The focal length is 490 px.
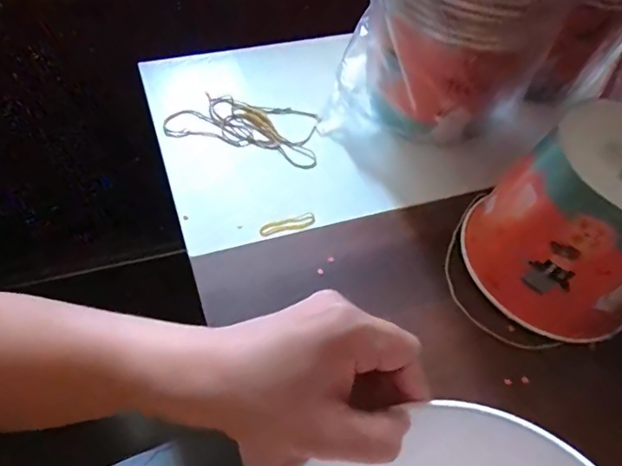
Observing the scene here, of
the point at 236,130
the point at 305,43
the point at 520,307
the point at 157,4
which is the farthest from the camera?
the point at 157,4

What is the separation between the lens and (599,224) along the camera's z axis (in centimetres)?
34.9

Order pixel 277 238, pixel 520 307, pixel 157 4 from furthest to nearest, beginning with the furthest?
pixel 157 4, pixel 277 238, pixel 520 307

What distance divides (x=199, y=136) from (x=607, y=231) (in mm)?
372

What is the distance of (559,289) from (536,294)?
1.7cm

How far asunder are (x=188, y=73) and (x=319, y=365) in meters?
0.477

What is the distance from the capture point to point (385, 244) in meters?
0.453

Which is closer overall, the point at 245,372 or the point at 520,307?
the point at 245,372

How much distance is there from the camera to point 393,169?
1.742 ft

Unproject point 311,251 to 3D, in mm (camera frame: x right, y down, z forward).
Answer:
(0, 17, 442)

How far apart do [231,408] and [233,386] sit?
0.010 meters

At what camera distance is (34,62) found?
1.206ft

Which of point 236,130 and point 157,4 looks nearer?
point 236,130

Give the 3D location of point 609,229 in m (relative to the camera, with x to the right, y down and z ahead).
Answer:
(0.205, -0.002, 0.346)

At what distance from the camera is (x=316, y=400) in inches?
8.50

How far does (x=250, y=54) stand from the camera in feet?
1.993

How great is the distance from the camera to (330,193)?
511mm

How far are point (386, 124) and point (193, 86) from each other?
0.247 metres

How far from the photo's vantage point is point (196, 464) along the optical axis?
531mm

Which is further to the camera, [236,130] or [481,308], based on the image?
[236,130]

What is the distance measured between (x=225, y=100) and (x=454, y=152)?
25.7cm

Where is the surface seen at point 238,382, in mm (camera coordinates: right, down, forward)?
(-33, 68, 221)

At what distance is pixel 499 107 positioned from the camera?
1.685 feet
